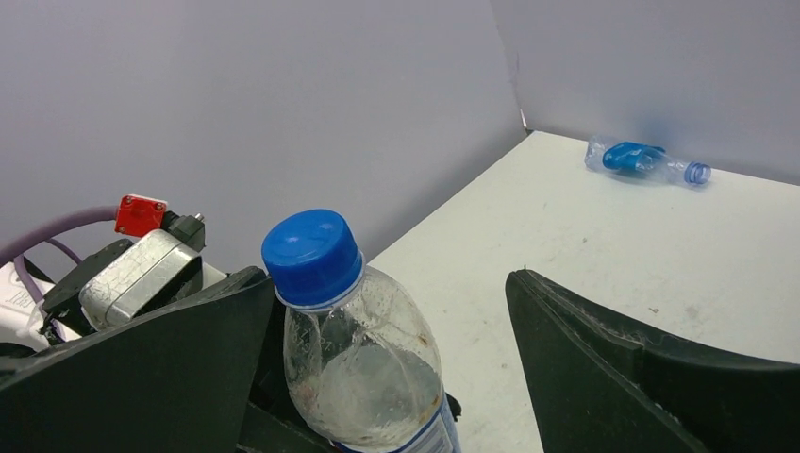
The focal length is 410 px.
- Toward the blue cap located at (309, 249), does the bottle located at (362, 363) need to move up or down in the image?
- Up.
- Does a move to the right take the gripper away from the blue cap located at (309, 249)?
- Yes.
